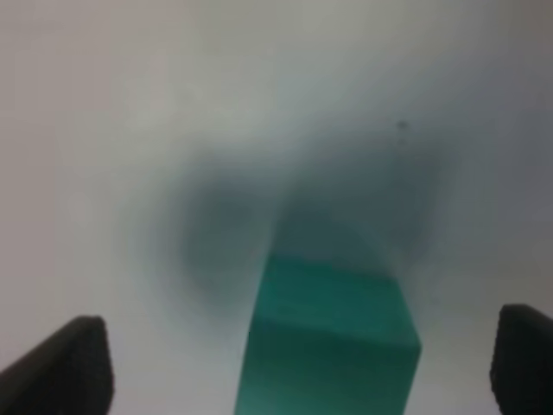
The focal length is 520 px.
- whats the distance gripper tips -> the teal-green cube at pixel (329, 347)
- 0.9 cm
